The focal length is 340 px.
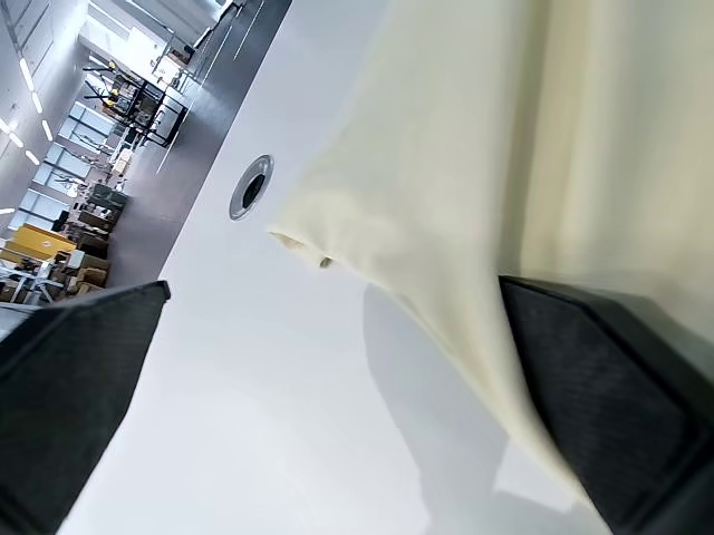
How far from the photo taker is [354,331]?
0.14 m

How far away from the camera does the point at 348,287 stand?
14.7 cm

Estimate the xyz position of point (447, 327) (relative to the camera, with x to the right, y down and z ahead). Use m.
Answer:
(0.024, 0.012, 0.088)

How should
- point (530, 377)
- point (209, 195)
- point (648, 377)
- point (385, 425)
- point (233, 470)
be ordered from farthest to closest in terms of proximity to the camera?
point (209, 195)
point (233, 470)
point (385, 425)
point (530, 377)
point (648, 377)

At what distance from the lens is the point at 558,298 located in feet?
0.22

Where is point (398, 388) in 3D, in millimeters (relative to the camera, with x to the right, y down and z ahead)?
(14, 35, 111)

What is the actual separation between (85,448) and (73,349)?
0.065 feet

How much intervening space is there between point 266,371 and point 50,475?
11.6 centimetres

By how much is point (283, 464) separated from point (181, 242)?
35.4 centimetres

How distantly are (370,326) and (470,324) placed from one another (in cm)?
5.2

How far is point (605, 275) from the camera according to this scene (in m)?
0.08

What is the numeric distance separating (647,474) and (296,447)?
0.374ft

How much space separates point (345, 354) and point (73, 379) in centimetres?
8.8

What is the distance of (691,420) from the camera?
0.04 meters

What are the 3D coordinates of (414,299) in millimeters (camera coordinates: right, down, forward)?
(17, 5, 95)

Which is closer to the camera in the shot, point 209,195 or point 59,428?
point 59,428

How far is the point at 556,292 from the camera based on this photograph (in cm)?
7.6

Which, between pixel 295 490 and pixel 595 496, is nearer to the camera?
pixel 595 496

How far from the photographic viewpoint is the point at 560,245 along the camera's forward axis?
3.47 inches

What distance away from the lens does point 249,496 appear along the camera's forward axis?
0.14 metres

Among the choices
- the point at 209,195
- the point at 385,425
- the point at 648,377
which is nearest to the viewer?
the point at 648,377

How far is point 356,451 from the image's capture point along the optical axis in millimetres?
113

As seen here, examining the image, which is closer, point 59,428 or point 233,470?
point 59,428
